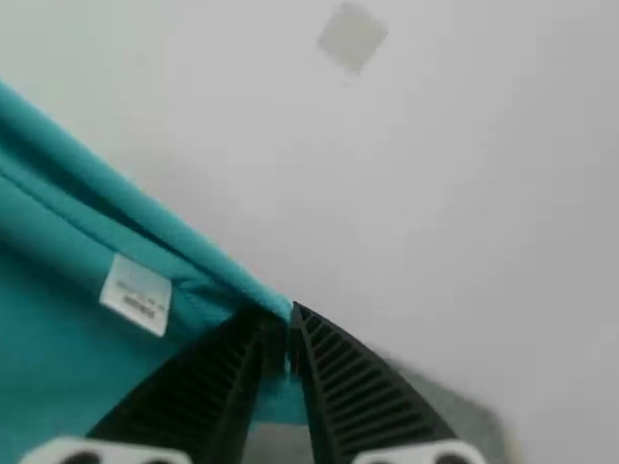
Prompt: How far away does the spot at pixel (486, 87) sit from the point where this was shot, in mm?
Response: About 494 mm.

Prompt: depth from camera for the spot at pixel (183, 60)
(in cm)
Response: Estimated at 52.8 cm.

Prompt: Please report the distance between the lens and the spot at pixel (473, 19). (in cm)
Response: Approximately 46.3 cm.

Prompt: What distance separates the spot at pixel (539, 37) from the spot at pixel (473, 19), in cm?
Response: It comes to 7.0 cm.

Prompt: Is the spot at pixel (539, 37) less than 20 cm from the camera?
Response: no

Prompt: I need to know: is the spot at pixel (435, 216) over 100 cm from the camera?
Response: no

